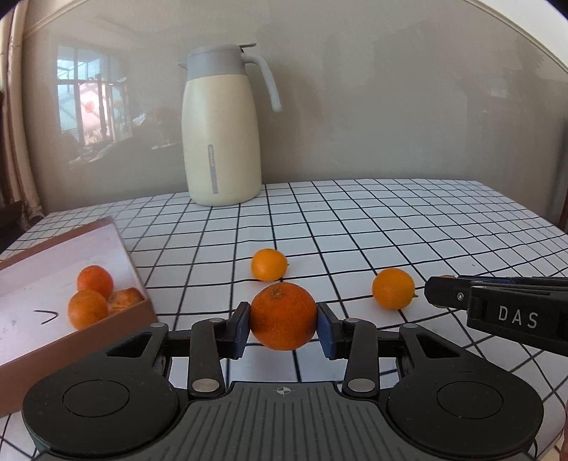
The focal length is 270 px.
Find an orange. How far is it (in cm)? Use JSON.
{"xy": [283, 321], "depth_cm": 12.3}
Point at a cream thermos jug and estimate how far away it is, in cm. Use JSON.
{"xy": [219, 127], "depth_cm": 36.7}
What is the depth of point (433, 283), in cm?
15.3
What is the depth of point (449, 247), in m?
0.289
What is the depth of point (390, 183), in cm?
52.1
